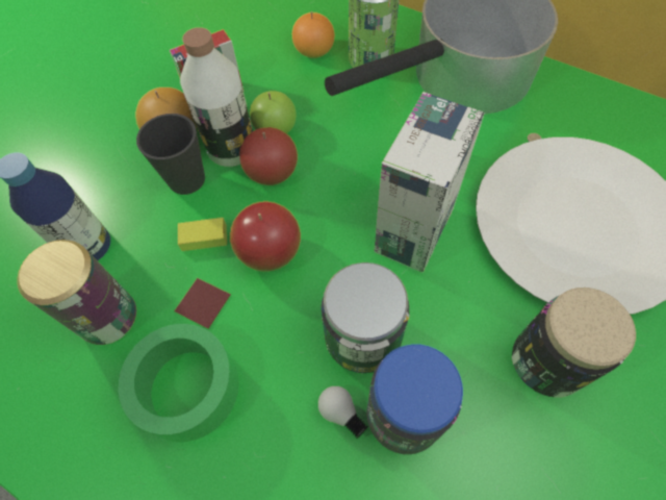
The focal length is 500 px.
Of the pot at column 475, row 36 and the box at column 424, row 178, the one nearer the lens is the box.
Between the block at column 202, row 234 and the jar at column 573, row 342, the object deeper in the scene is the block.
Seen from the camera, the point at column 343, row 416 lies at a depth of 0.48 m.
Of the point at column 259, row 97 and the point at column 417, row 118, the shallower in depth is the point at column 417, row 118.
The distance between the camera and the point at column 388, row 401 comes out to 0.39 m.
The scene depth at the point at column 331, row 81 is 0.56 m.
The distance separating the jar at column 573, row 342 and the box at column 424, row 178 is roughly 0.19 m.
